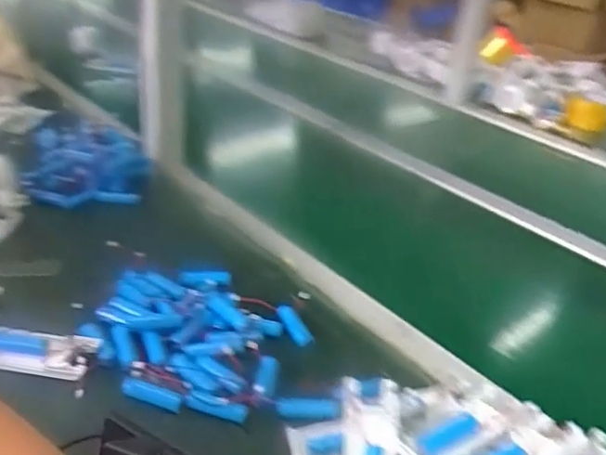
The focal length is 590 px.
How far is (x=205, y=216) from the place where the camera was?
0.701 meters

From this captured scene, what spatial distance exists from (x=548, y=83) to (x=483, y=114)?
16.9 centimetres

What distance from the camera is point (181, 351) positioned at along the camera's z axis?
0.519 meters

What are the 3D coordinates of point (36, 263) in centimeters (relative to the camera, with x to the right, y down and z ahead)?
(-27.3, 3.7, 60.6)

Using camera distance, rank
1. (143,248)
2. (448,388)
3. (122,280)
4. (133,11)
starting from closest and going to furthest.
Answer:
1. (448,388)
2. (122,280)
3. (143,248)
4. (133,11)

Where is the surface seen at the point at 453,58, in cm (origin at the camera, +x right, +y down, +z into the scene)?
(33.9, -38.0, 131.5)

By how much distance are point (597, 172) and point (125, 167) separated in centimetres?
75.8

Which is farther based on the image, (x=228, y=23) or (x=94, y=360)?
(x=228, y=23)

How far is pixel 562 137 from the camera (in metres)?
1.108

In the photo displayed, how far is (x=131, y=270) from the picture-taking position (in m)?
0.610

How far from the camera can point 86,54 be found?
1166mm

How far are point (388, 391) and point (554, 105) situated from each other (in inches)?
37.72

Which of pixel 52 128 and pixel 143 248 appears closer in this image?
pixel 143 248

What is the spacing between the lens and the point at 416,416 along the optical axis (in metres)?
0.469

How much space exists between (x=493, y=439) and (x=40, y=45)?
3.774 ft

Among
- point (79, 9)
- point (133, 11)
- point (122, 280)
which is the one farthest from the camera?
point (133, 11)

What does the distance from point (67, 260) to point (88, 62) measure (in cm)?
66.2

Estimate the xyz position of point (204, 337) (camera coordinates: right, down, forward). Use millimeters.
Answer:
(-89, 100, 533)

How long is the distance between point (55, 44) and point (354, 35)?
0.713 metres

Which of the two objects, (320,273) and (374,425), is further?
(320,273)

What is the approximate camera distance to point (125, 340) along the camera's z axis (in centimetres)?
53.0

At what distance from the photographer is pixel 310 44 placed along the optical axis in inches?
61.32

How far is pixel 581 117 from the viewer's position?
118.2 centimetres
